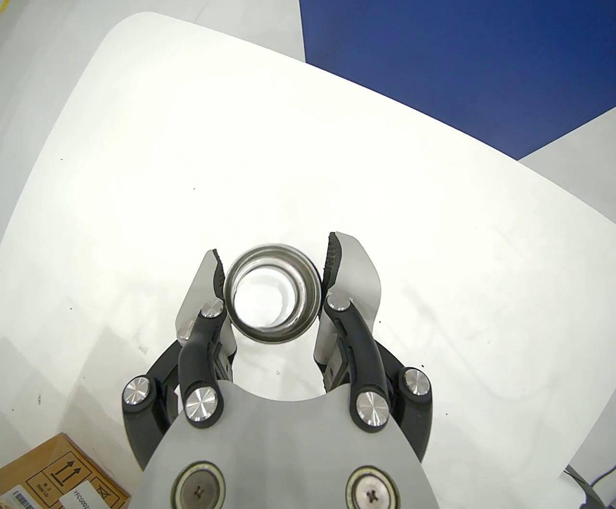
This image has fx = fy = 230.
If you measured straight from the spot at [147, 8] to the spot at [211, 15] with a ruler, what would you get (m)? 0.385 metres.
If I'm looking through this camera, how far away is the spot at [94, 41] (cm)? 107.1 centimetres.
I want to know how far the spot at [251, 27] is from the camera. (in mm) 955 millimetres.
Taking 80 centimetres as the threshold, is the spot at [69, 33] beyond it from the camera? Yes.
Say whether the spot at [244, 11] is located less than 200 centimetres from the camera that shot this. Yes.
